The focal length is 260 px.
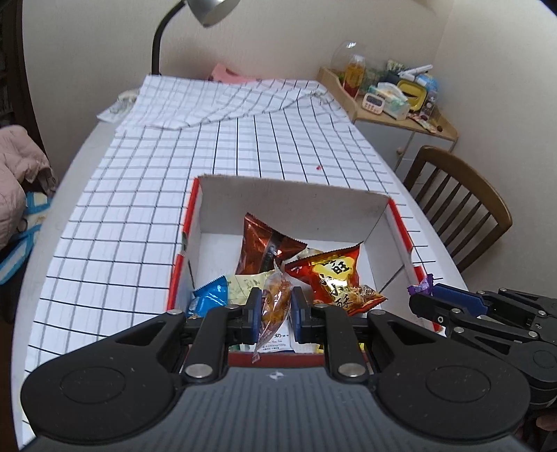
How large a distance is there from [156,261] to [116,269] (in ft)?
0.209

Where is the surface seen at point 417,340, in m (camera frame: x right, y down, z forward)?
(0.049, 0.038, 0.076)

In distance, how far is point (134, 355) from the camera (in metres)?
0.060

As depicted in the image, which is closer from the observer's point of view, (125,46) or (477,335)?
(477,335)

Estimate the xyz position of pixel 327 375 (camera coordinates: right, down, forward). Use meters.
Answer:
(0.013, 0.036, 0.058)

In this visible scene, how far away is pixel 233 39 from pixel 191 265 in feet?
2.921

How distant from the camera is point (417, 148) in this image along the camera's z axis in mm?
929

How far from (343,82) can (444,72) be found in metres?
0.619

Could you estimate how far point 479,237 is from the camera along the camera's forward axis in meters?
0.794

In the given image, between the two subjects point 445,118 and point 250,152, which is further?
point 445,118

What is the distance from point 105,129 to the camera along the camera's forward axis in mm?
559

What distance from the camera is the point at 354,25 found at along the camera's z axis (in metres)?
0.776

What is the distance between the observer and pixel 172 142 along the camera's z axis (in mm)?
550

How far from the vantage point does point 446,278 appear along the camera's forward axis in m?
0.417

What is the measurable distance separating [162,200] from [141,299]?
7.51 inches

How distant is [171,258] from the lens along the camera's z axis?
357mm

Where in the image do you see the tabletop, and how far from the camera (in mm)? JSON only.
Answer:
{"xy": [104, 216], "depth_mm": 381}

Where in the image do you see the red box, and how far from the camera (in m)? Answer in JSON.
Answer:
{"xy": [378, 209], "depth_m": 0.376}

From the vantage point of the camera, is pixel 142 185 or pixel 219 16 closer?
pixel 142 185
